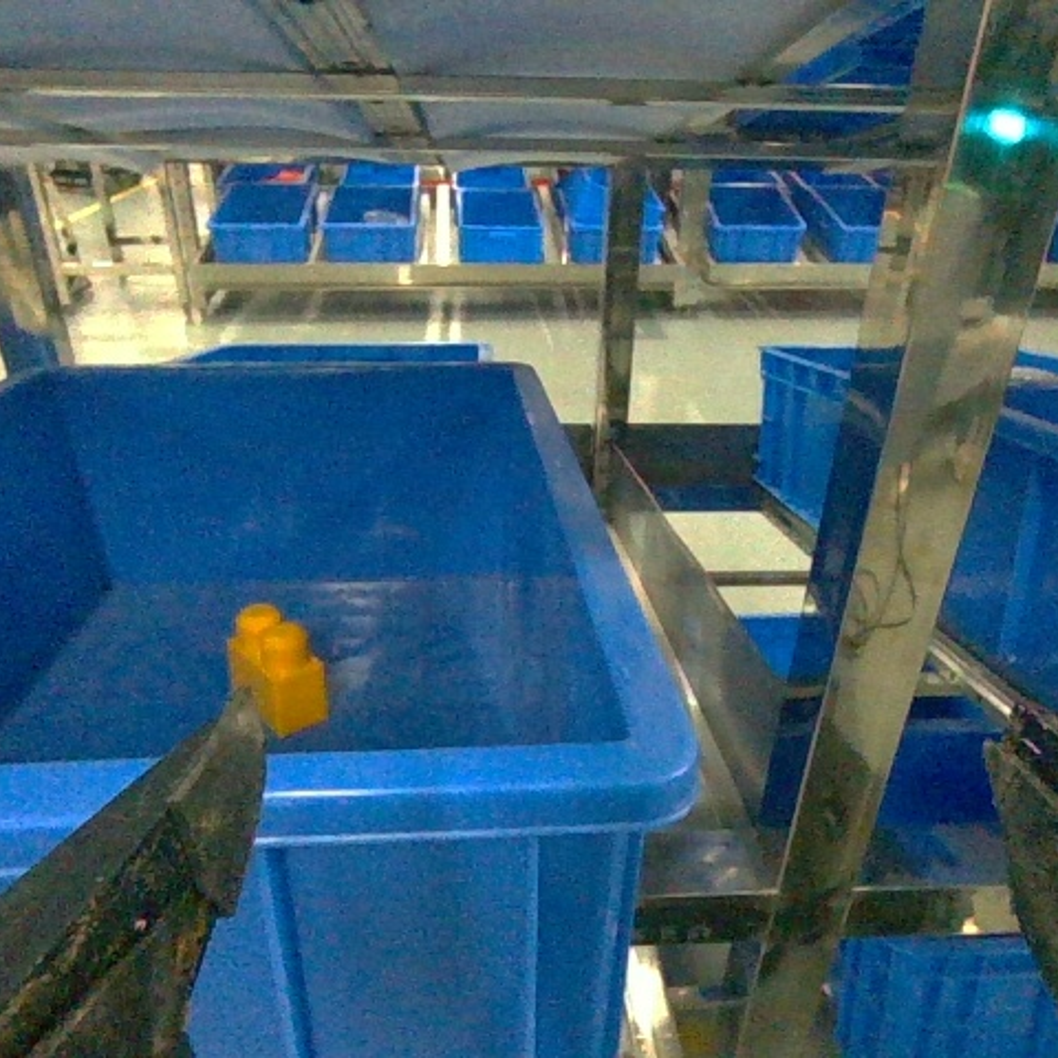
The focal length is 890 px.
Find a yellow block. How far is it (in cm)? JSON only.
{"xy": [276, 668], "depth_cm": 49.5}
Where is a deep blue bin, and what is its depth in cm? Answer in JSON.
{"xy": [483, 781], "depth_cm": 20.7}
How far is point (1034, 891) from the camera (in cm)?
8.6
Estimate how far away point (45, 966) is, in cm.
6.6
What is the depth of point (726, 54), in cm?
39.9
